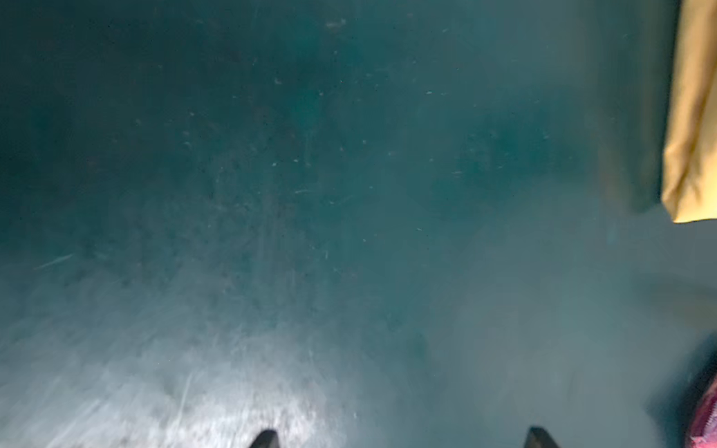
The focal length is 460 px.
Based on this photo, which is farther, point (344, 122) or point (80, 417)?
point (344, 122)

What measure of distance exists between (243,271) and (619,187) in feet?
0.845

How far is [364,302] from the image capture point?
20.1 centimetres

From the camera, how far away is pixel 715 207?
1.020 ft

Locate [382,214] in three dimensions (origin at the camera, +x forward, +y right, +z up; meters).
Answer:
(0.200, 0.011, 0.004)

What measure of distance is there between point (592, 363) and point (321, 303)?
0.717 feet

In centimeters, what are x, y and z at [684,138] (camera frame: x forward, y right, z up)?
(31.5, 23.9, 5.8)

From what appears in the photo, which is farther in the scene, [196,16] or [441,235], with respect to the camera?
[441,235]

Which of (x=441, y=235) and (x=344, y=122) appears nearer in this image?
(x=344, y=122)

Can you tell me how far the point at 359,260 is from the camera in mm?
197

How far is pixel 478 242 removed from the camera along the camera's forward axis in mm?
233

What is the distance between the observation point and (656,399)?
37.2cm

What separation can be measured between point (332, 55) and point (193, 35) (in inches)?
1.97

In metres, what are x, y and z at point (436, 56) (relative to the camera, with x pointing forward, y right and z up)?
(0.203, 0.036, 0.071)

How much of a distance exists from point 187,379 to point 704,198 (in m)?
0.343

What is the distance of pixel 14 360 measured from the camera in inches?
5.55

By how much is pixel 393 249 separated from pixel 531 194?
96 millimetres

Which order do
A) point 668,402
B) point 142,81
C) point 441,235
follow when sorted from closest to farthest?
point 142,81
point 441,235
point 668,402

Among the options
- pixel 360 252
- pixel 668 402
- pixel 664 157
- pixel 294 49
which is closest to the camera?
pixel 294 49

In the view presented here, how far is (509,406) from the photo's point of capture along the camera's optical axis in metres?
0.265

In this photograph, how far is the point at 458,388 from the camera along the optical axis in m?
0.239

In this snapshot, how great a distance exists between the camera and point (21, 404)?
0.144 m

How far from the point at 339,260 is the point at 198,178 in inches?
2.47
